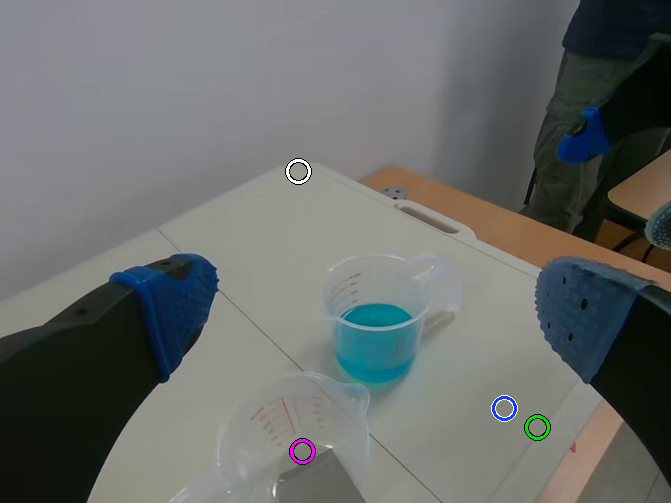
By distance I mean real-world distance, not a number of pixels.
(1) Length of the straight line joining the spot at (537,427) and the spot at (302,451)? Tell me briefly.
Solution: Close to 7.5 inches.
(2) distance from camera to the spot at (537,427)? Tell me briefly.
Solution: Its depth is about 12.9 inches.
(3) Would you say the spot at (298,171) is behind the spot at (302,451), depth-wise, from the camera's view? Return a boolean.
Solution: True
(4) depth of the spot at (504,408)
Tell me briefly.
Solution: Estimated at 13.5 inches.
